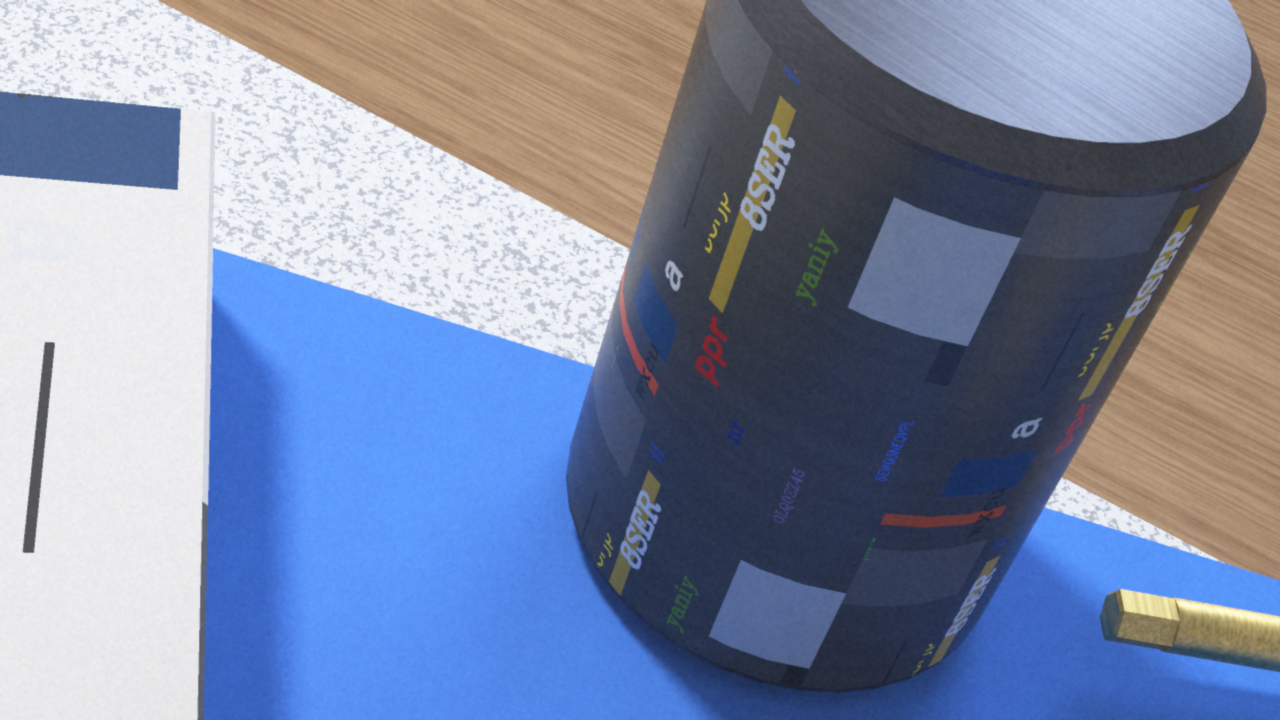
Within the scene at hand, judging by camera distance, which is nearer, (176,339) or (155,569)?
(155,569)

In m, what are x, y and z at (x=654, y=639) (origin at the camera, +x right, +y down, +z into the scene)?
(0.002, 0.044, 0.297)

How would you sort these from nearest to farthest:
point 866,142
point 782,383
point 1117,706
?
point 866,142 < point 782,383 < point 1117,706

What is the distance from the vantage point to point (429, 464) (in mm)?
312

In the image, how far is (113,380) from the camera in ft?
0.847

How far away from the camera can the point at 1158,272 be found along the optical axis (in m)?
0.243

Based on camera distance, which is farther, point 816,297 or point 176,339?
point 176,339

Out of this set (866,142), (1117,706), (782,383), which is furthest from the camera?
(1117,706)

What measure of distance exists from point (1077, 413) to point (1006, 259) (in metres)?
0.040

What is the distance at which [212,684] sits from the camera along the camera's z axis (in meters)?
0.272

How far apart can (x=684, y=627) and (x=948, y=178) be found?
9.5cm

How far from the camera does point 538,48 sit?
1.648 meters

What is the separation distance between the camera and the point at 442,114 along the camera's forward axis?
155.0 centimetres

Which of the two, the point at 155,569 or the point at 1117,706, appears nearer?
the point at 155,569

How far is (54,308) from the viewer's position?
0.265m

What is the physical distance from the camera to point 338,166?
361 mm

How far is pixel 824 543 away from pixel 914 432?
0.083 feet

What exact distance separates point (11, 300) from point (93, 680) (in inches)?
2.57

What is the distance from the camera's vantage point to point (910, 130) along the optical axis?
222 millimetres

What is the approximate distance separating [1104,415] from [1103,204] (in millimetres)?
1288

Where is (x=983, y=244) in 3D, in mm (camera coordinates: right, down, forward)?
(42, -14, 229)

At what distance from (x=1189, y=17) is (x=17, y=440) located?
0.164 m

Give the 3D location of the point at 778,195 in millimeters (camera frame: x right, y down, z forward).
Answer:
(17, -21, 238)
